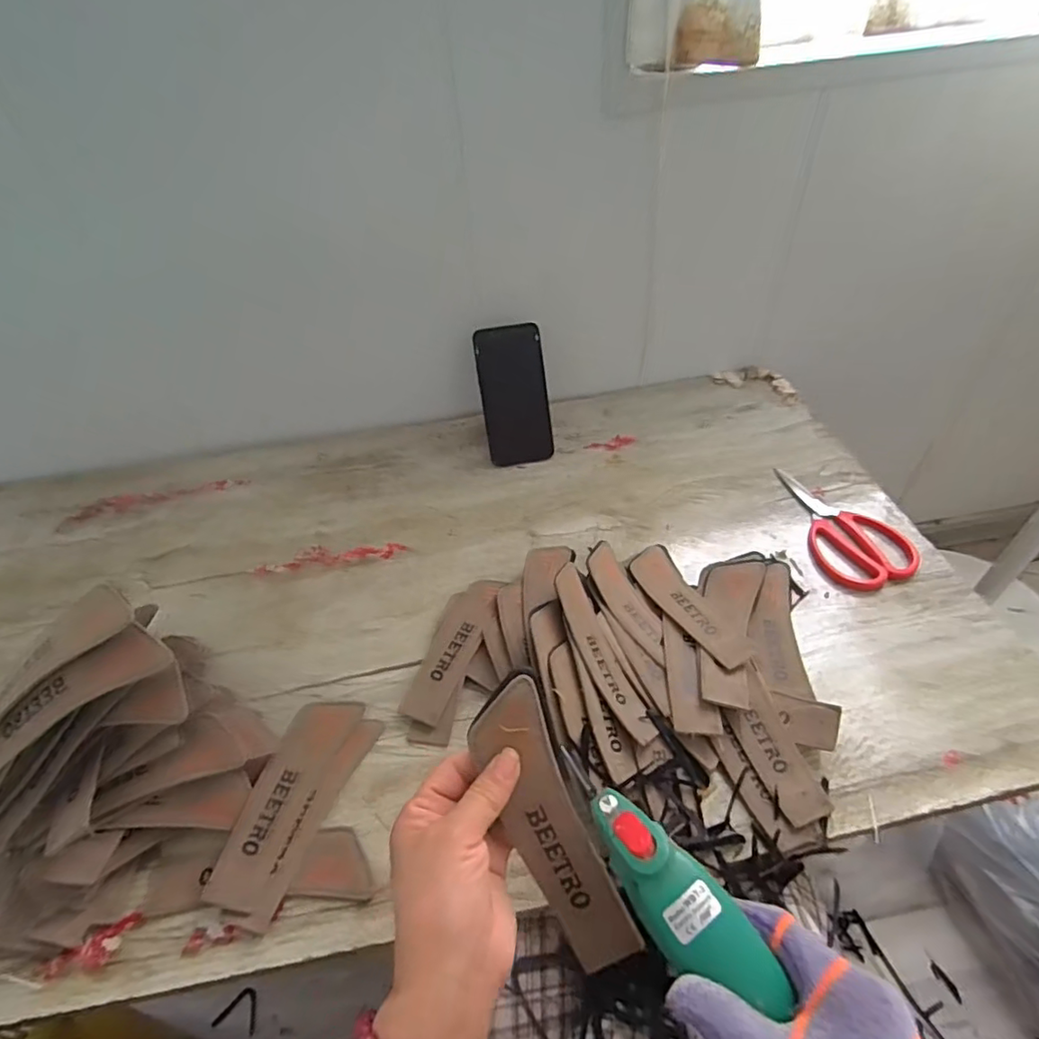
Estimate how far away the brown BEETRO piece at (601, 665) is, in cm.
49.8
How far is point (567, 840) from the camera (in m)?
0.33
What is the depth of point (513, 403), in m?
0.73
